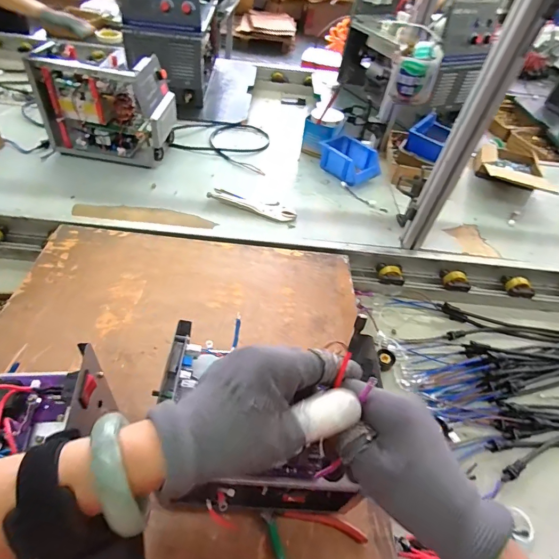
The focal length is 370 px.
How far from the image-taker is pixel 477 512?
0.755 feet

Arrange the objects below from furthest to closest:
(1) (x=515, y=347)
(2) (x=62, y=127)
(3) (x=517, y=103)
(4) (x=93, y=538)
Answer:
1. (3) (x=517, y=103)
2. (2) (x=62, y=127)
3. (1) (x=515, y=347)
4. (4) (x=93, y=538)

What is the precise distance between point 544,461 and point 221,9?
253.2cm

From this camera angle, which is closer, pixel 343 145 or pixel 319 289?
pixel 319 289

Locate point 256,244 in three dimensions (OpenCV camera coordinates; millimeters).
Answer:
(-54, -79, 817)

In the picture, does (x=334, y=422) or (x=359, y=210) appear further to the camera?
(x=359, y=210)

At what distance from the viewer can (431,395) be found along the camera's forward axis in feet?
2.250

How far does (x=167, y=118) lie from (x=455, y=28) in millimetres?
865

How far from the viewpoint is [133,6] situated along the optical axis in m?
1.004

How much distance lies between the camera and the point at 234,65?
153.2cm

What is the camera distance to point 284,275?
0.752 m

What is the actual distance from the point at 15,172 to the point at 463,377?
1.149 metres

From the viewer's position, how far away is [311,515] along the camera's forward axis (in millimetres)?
469

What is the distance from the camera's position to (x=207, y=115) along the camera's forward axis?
4.127 feet

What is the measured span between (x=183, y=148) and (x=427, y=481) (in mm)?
1030

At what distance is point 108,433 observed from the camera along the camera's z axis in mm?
213

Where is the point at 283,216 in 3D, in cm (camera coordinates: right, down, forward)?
(0.7, -14.9, 86.6)

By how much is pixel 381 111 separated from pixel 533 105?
3.281 feet

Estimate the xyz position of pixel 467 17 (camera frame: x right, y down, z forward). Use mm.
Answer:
(531, -748, 1074)

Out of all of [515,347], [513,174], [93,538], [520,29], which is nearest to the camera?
[93,538]

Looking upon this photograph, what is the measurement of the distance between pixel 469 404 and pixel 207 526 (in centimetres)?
51.0

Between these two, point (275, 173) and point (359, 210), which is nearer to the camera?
point (359, 210)

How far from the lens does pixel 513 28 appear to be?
1.799 ft
